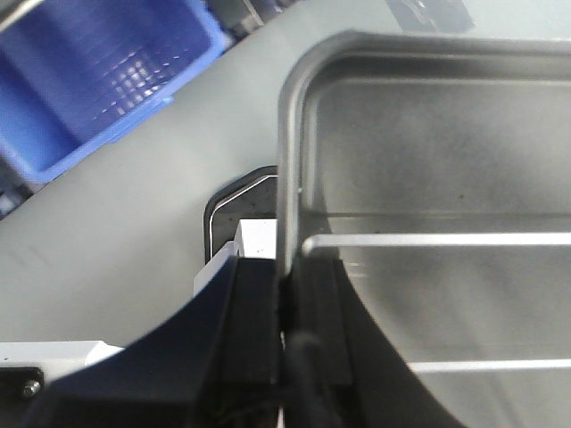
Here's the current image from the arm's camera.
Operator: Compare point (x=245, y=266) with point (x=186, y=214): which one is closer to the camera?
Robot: point (x=245, y=266)
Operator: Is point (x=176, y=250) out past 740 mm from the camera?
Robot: yes
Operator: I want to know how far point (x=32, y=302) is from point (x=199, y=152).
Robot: around 583 mm
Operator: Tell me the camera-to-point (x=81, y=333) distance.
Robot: around 1078 mm
